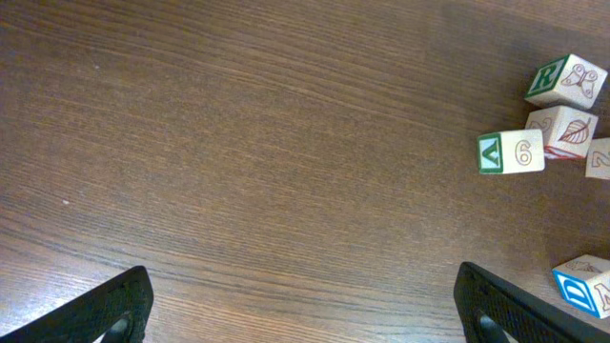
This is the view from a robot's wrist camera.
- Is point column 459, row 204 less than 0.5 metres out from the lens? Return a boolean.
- true
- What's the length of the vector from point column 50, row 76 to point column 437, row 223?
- 0.328 metres
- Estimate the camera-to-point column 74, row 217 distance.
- 0.240 metres
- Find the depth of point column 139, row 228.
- 0.241 metres
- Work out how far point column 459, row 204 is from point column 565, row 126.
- 0.090 metres
